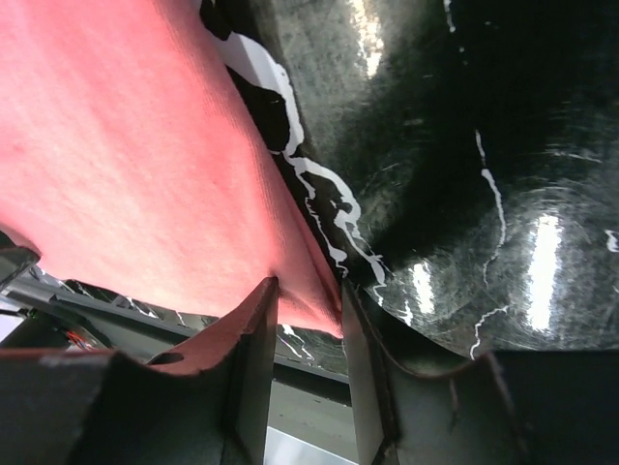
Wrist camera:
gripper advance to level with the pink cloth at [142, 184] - 2.4 centimetres
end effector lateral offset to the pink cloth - left: 6.1 centimetres
